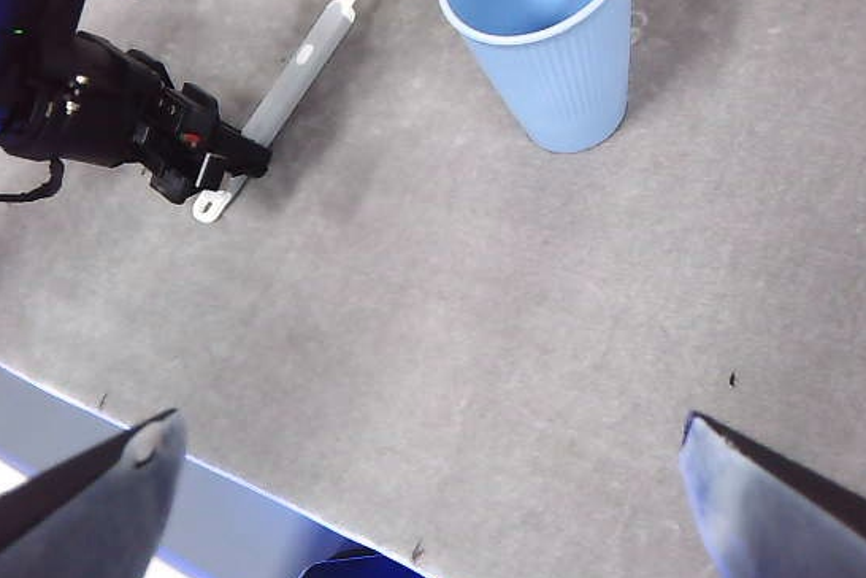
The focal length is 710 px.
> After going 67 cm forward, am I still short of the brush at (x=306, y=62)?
No
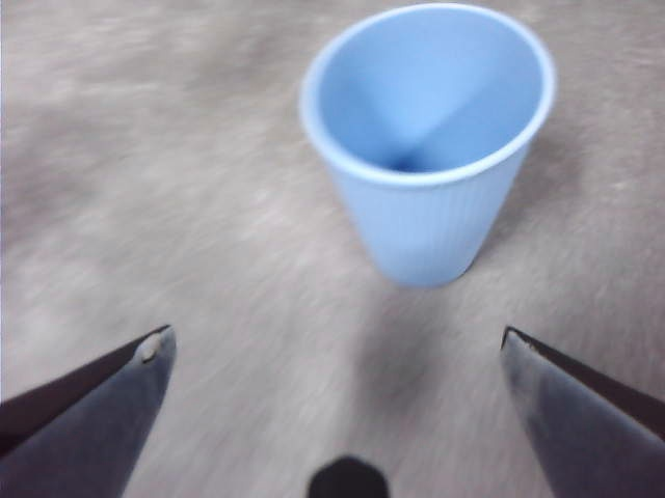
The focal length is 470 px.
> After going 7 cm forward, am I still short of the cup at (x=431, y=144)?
Yes
